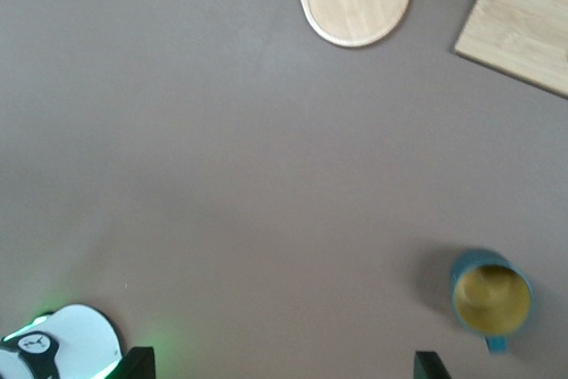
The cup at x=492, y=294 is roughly 4.1 inches across.
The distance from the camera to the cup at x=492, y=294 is 20.6 inches.
